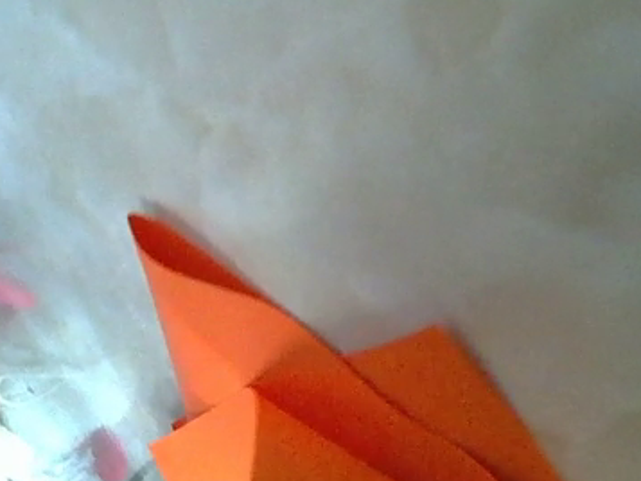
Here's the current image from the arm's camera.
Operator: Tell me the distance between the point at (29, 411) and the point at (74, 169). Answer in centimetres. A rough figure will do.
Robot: 23 centimetres
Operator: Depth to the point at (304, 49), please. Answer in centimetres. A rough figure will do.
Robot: 6 centimetres
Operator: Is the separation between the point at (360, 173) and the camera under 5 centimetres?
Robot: no
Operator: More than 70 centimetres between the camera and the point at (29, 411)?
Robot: no
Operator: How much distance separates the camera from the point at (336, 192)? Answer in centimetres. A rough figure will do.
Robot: 7 centimetres
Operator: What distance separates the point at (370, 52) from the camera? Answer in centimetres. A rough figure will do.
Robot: 6 centimetres
